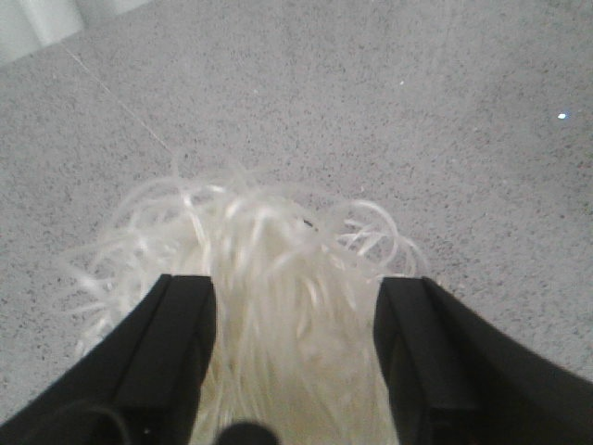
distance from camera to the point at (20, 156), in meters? 0.348 m
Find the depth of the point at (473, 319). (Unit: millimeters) 91 mm
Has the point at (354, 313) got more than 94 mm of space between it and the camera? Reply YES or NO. YES
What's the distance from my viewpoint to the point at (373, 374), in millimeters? 176 mm
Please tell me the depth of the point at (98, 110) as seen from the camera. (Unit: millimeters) 379 mm
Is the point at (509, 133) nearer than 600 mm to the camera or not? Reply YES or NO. YES
